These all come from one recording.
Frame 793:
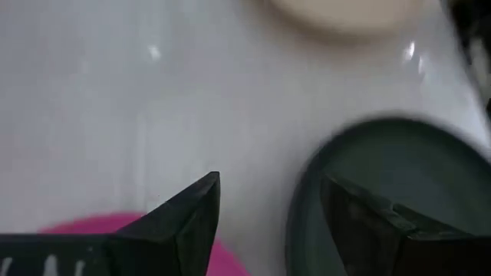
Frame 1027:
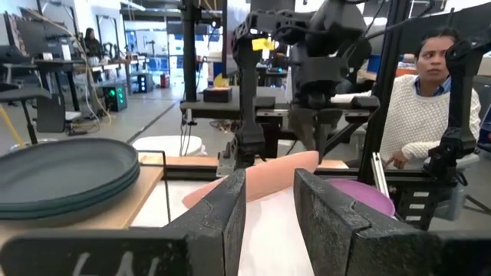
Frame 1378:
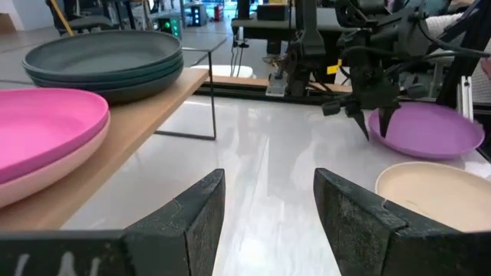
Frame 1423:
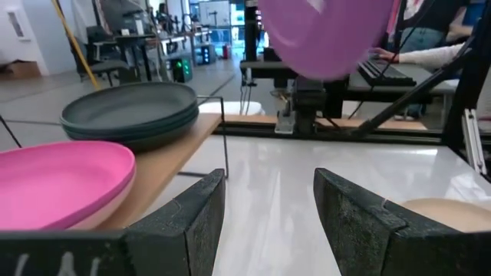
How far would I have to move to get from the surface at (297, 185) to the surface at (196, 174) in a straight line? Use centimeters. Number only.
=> 21.6
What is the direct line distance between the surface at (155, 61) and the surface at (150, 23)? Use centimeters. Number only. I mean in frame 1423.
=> 51.3
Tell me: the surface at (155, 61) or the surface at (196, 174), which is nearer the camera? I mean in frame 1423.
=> surface at (196, 174)
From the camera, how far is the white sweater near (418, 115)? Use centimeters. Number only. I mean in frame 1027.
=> 112.5
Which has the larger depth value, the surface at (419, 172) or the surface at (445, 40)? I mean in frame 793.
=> surface at (445, 40)
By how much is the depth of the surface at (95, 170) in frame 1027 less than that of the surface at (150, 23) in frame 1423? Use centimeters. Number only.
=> 313.2
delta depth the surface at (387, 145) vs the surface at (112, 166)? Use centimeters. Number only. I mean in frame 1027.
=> 86.2
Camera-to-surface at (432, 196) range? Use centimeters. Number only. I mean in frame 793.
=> 20.8
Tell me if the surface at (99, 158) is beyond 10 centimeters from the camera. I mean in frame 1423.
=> yep
